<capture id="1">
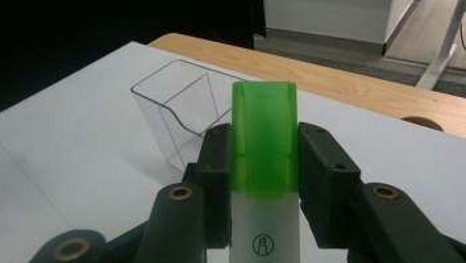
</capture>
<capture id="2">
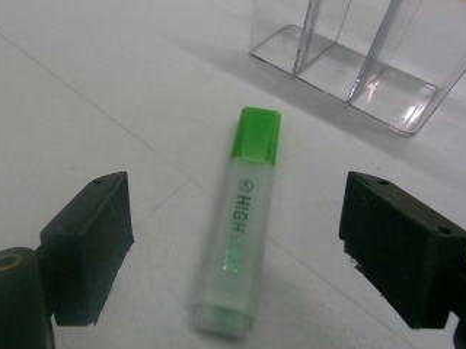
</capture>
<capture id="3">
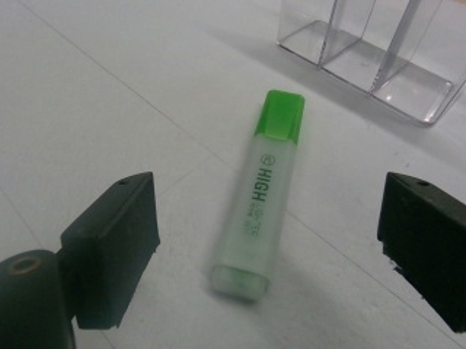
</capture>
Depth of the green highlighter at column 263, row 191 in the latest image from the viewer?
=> 14.7 cm or so.
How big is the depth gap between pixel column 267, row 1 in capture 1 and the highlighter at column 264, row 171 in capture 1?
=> by 173.5 cm
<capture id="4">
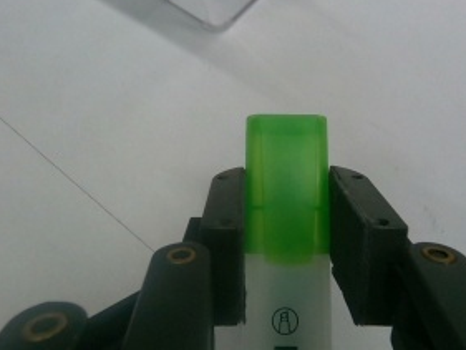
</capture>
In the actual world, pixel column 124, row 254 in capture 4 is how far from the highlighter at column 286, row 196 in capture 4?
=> It's about 9.4 cm.
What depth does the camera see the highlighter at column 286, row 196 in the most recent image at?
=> 9.3 cm, roughly.
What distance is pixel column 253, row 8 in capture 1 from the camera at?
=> About 188.2 cm.
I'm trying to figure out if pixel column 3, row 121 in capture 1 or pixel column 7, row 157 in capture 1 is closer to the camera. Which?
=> It's pixel column 7, row 157 in capture 1.
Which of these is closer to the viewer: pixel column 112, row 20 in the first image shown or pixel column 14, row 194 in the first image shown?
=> Pixel column 14, row 194 in the first image shown is the nearer one.
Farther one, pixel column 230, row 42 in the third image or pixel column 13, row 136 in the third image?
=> Pixel column 230, row 42 in the third image, I'd say.
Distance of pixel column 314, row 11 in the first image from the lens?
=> Roughly 167.8 cm from the viewpoint.
